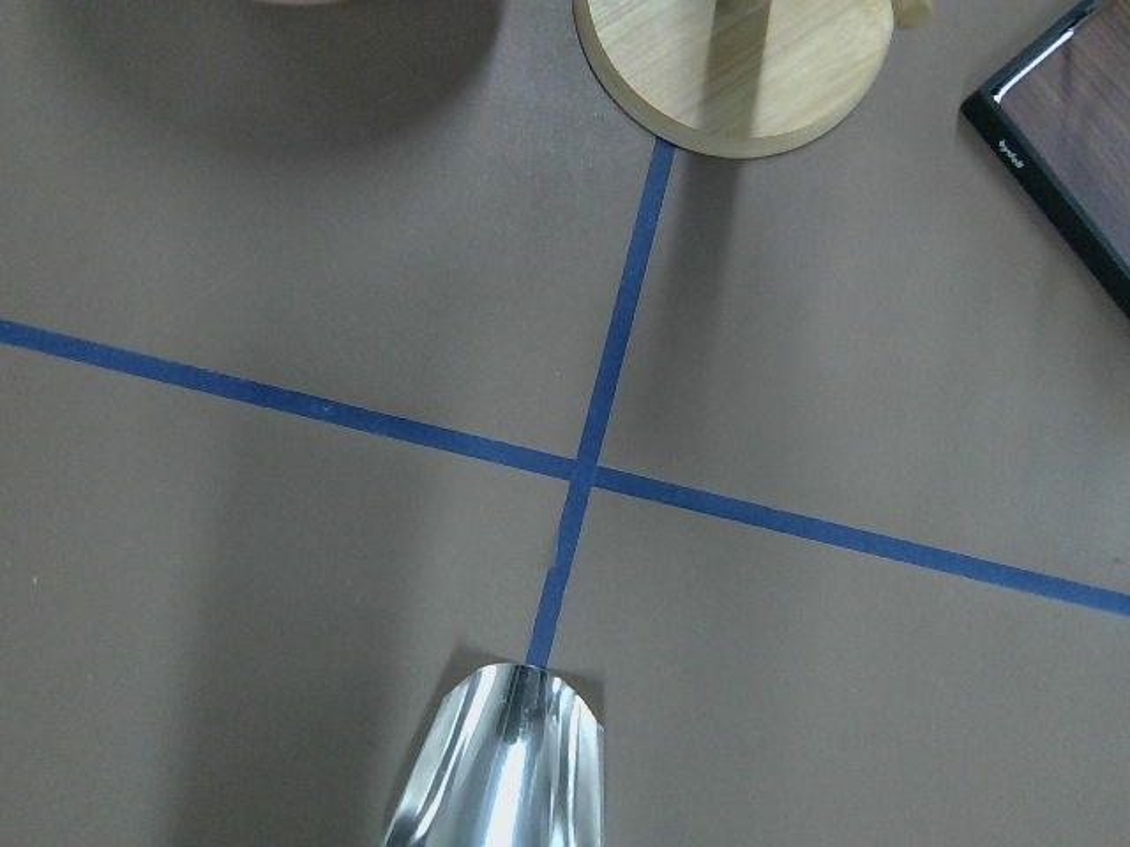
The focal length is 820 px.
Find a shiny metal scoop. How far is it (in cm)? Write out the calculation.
Position in the image: (507, 775)
Opposite edges: (419, 755), (602, 755)
Span in the image = 602 - 419 = 183 px
Physical span: about 7.9 cm
Depth = focal length * physical span / span in the image = 820 * 7.9 / 183 = 35.4 cm
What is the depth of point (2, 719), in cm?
34.8
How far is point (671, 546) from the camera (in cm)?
37.2
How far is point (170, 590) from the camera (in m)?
0.355
